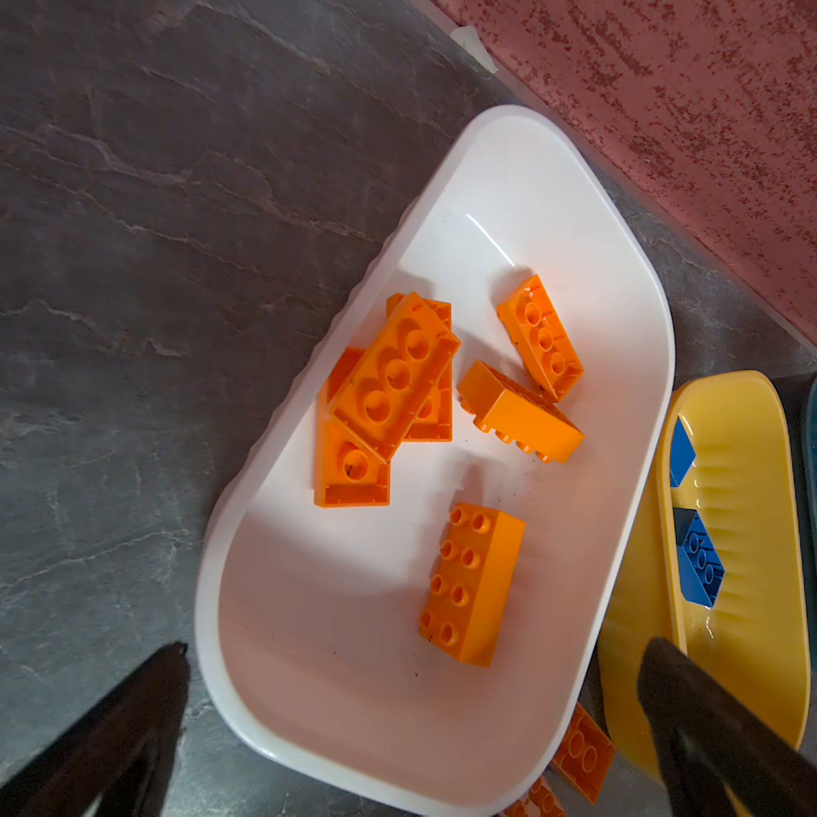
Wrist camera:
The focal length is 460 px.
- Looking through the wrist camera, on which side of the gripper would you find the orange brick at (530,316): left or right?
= right
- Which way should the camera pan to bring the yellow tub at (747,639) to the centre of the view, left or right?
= right
